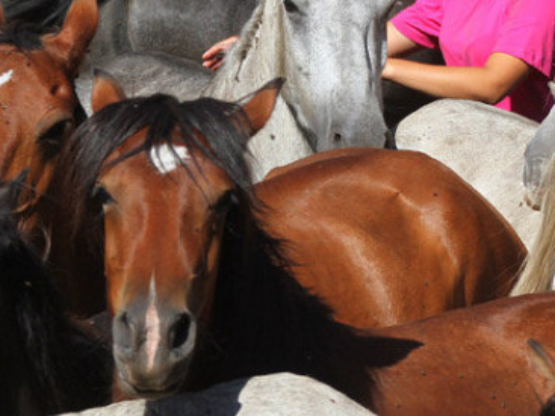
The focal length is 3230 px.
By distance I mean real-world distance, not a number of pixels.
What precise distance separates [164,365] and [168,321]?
0.11 metres

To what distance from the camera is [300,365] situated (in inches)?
239

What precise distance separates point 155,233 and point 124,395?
15.7 inches

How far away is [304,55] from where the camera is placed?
904 cm

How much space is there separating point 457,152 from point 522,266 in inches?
61.6

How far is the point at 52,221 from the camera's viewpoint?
24.2ft

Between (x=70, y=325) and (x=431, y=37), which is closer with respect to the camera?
(x=70, y=325)

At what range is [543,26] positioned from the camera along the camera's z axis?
9475 mm

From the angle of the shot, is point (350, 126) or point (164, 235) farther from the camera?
point (350, 126)

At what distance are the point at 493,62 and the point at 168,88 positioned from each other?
5.26ft

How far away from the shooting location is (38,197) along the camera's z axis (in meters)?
7.37

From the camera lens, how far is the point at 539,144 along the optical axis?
25.2 feet

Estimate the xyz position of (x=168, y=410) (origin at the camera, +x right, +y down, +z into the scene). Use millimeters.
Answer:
(-175, 326, 5196)

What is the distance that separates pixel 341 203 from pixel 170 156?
97.4 inches

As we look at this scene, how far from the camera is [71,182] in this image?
6.03 m

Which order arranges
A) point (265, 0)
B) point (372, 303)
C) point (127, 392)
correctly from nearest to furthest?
1. point (127, 392)
2. point (372, 303)
3. point (265, 0)

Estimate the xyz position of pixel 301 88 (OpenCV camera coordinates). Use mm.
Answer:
(68, -337, 9090)

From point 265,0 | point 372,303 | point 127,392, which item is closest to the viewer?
point 127,392

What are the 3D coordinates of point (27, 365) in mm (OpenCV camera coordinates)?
(-466, 293, 6032)

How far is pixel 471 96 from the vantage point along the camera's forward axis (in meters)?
9.64

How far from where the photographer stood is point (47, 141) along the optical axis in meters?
7.94

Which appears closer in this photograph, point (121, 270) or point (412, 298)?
point (121, 270)

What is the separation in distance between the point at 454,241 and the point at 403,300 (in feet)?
0.87
